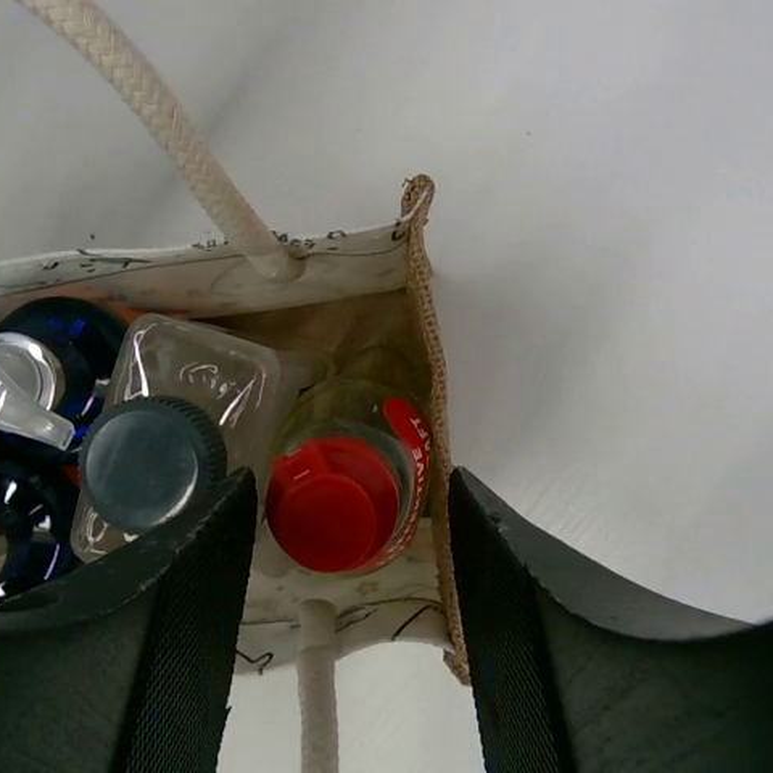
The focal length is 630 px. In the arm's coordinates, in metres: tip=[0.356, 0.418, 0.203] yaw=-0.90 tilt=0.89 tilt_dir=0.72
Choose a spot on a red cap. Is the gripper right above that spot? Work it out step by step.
Red cap: at (335, 500)
Going straight down, the gripper lands at: (349, 477)
Error right in the image ≈ -0.001 m
Error up in the image ≈ -0.002 m
Image right, in the arm's axes = (cos(yaw), sin(yaw)) = (cos(-0.90), sin(-0.90)) = (0.622, -0.783)
Image up, in the arm's axes = (-sin(yaw), cos(yaw)) = (0.783, 0.622)
Move = error right · image right + error up · image up = -0.001 · (0.622, -0.783) + (-0.002) · (0.783, 0.622) = (-0.002, 0.000) m
New position = tip + move = (0.356, 0.418) + (-0.002, 0.000) = (0.354, 0.418) m
Length of the move = √((-0.002)² + 0.000²) = 0.002 m
Lined up (within 0.02 m)? 0.002 < 0.02, so yes
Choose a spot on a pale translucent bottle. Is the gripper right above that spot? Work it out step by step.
Pale translucent bottle: at (245, 382)
Going straight down, the gripper lands at: (349, 477)
Error right in the image ≈ -0.030 m
Error up in the image ≈ 0.022 m
Image right, in the arm's axes = (cos(yaw), sin(yaw)) = (cos(-0.90), sin(-0.90)) = (0.622, -0.783)
Image up, in the arm's axes = (-sin(yaw), cos(yaw)) = (0.783, 0.622)
Move = error right · image right + error up · image up = -0.030 · (0.622, -0.783) + 0.022 · (0.783, 0.622) = (-0.001, 0.037) m
New position = tip + move = (0.356, 0.418) + (-0.001, 0.037) = (0.355, 0.455) m
Length of the move = √((-0.001)² + 0.037²) = 0.037 m
Lined up (within 0.02 m)? 0.037 ≥ 0.02, so no
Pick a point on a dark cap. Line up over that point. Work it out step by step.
Dark cap: at (152, 454)
Going straight down, the gripper lands at: (349, 477)
Error right in the image ≈ -0.048 m
Error up in the image ≈ 0.004 m
Image right, in the arm's axes = (cos(yaw), sin(yaw)) = (cos(-0.90), sin(-0.90)) = (0.622, -0.783)
Image up, in the arm's axes = (-sin(yaw), cos(yaw)) = (0.783, 0.622)
Move = error right · image right + error up · image up = -0.048 · (0.622, -0.783) + 0.004 · (0.783, 0.622) = (-0.027, 0.040) m
New position = tip + move = (0.356, 0.418) + (-0.027, 0.040) = (0.329, 0.458) m
Length of the move = √((-0.027)² + 0.040²) = 0.048 m
Lined up before the move (within 0.02 m)? 0.048 ≥ 0.02, so no
